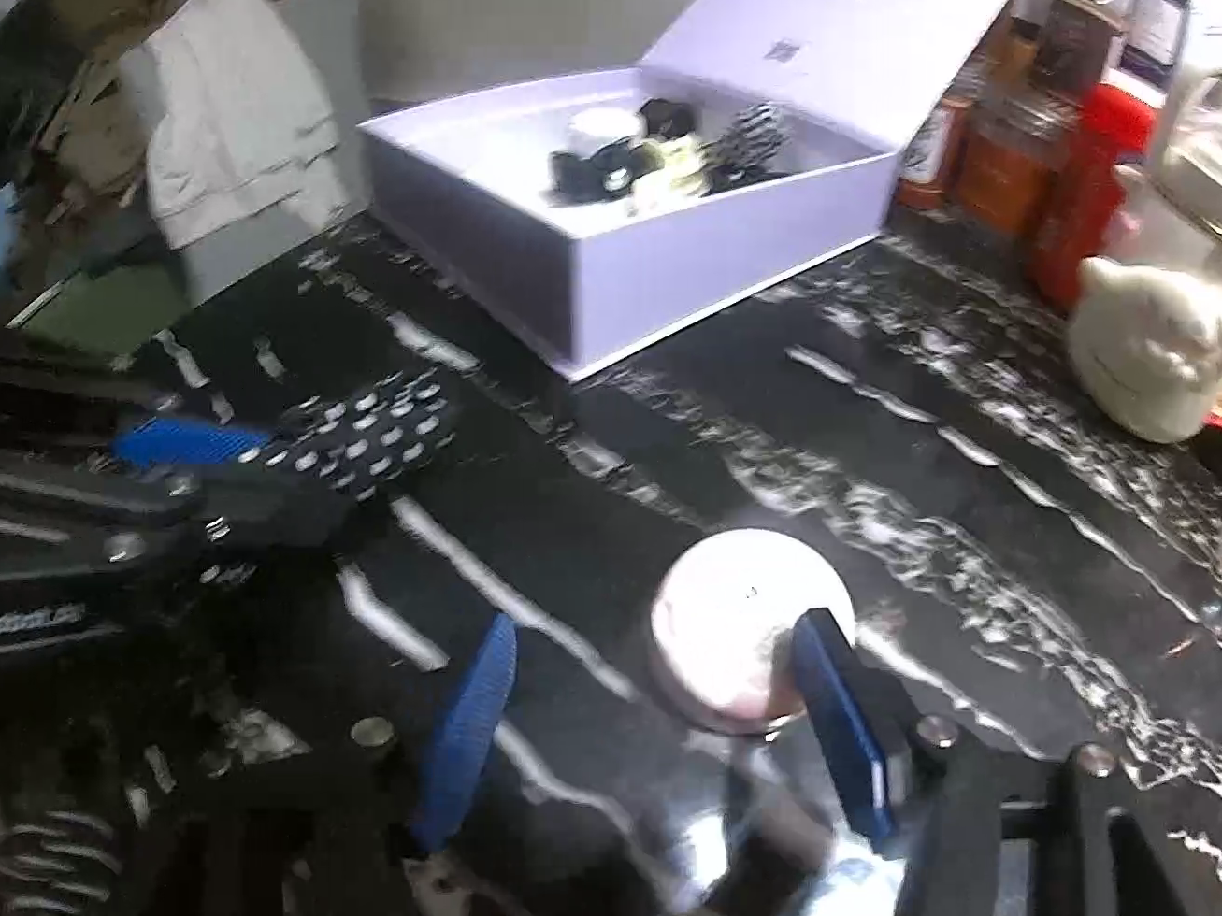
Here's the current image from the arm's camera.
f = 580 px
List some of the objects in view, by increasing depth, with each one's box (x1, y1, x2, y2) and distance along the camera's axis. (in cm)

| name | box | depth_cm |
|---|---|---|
| glass spice jar | [955, 90, 1075, 236] | 28.7 |
| black scrunchie | [639, 98, 697, 140] | 33.5 |
| glass spice jar | [896, 58, 988, 209] | 33.5 |

